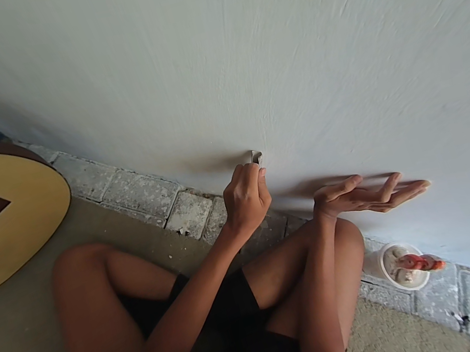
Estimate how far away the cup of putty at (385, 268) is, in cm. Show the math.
Edge pixels: (367, 253), (428, 281)
True size: about 14.9 cm
Apparent size = sqrt((428 - 367)^2 + (281 - 253)^2) = 67 px
Focal length: about 220 px
Distance from the camera = focal length * true size / apparent size = 220 * 14.9 / 67 = 48.9 cm
